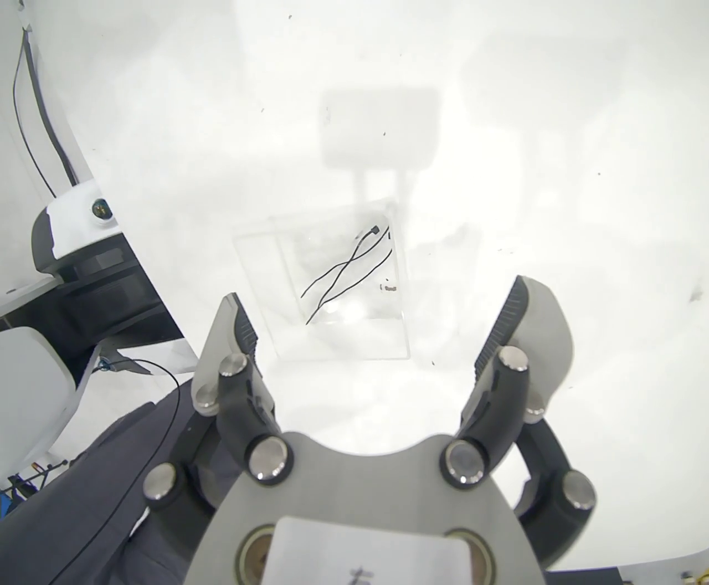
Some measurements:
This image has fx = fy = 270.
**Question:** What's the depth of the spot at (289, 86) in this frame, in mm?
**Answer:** 146

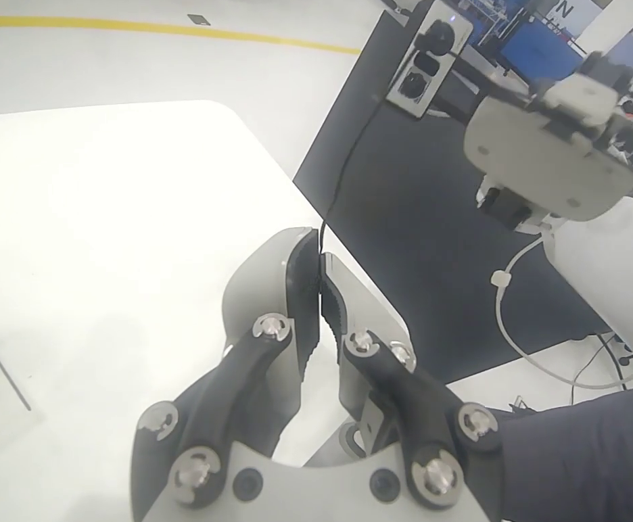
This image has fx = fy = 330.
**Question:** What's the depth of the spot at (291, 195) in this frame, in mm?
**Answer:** 583

